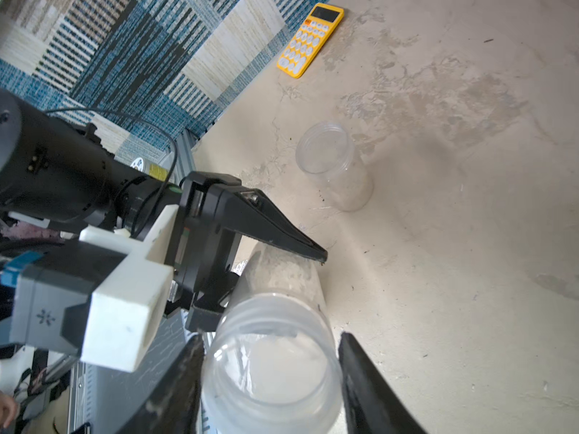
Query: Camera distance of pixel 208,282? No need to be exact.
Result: 18 cm
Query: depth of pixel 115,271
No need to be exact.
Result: 9 cm
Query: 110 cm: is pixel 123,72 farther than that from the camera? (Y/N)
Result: N
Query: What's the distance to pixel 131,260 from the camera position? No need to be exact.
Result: 10 cm
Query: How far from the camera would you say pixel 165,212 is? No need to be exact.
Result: 14 cm
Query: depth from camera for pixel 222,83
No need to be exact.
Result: 63 cm
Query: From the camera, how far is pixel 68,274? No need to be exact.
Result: 8 cm
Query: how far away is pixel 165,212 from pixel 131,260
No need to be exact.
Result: 5 cm
